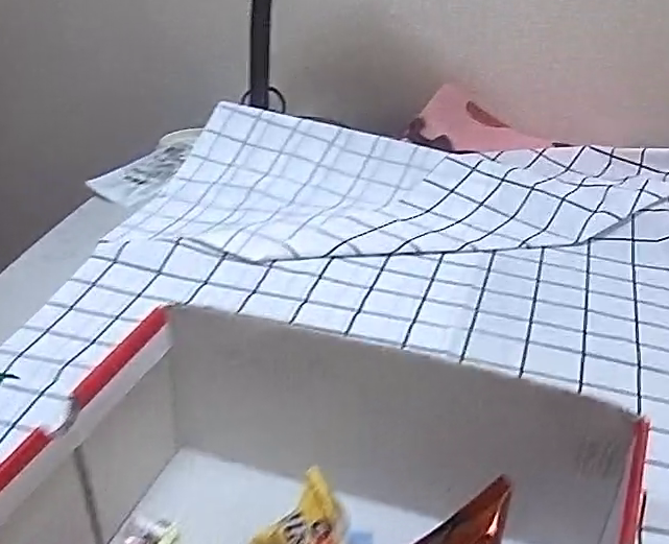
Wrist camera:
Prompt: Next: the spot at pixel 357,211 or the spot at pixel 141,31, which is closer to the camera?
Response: the spot at pixel 357,211

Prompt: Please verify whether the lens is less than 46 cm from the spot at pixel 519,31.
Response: no

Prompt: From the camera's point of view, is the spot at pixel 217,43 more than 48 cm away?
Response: yes

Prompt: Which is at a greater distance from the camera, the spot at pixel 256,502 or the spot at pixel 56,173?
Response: the spot at pixel 56,173

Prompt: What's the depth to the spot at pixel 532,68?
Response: approximately 101.0 cm

